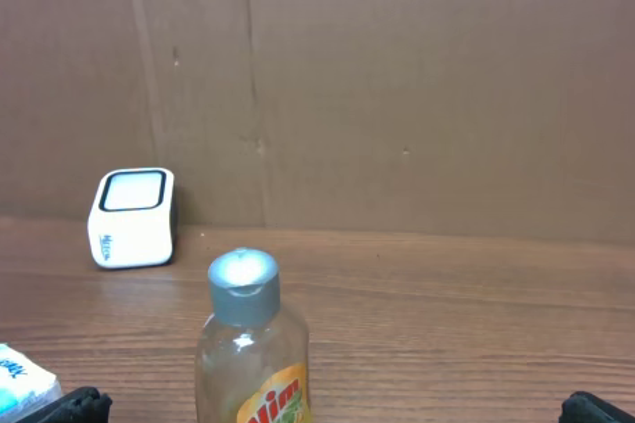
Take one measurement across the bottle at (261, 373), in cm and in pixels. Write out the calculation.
Real size ≈ 5.3 cm
Endpoints: (196, 377), (305, 372)
Size in pixels = √((305 - 196)² + (377 - 372)²) = 109 px
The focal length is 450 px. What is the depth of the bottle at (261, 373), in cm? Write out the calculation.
Distance = focal length × real size / size in pixels = 450 × 5.3 / 109 = 21.9 cm
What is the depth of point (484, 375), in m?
0.37
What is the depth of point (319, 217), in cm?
63.3
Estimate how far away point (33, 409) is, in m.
0.20
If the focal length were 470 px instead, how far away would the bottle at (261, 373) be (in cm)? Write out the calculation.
Distance = focal length × real size / size in pixels = 470 × 5.3 / 109 = 22.9 cm
